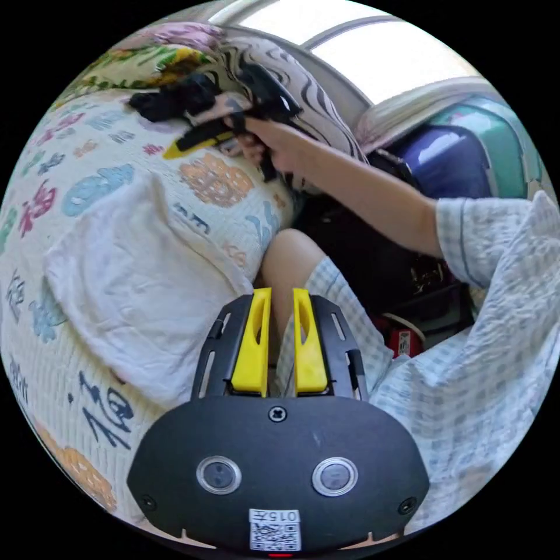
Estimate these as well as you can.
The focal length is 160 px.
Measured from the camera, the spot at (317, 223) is 55 centimeters away.
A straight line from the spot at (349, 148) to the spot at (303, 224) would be 32 centimeters long.
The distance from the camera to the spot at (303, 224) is 57 centimeters.
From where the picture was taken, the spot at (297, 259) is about 32 centimeters away.
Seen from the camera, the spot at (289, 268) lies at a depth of 32 centimeters.
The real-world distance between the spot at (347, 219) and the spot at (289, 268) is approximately 32 centimeters.
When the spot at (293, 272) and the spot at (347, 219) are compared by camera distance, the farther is the spot at (347, 219).
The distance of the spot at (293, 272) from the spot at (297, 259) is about 3 centimeters.
